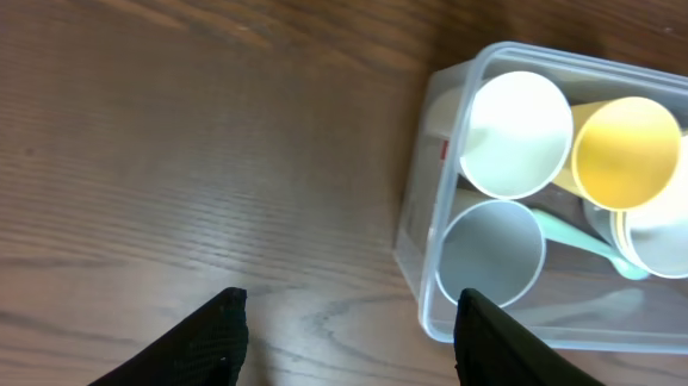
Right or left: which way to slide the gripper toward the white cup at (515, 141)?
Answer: right
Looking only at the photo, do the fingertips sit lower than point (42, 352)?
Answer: nope
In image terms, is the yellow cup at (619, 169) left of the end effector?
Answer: nope
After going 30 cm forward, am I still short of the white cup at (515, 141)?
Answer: nope
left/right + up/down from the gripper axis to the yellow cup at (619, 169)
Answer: 19.6 cm to the right / 4.7 cm down
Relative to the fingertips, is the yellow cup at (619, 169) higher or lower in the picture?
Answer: higher
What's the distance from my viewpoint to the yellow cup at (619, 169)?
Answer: approximately 27.4 cm
